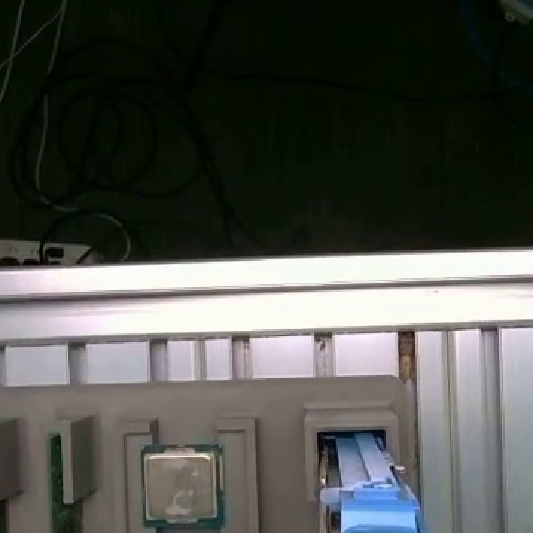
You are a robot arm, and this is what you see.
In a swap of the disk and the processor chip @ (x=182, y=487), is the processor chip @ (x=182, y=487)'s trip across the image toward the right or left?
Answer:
right
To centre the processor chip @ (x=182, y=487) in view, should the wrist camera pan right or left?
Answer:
left
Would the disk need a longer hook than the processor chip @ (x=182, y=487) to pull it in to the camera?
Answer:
no
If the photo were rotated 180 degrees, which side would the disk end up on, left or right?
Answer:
left
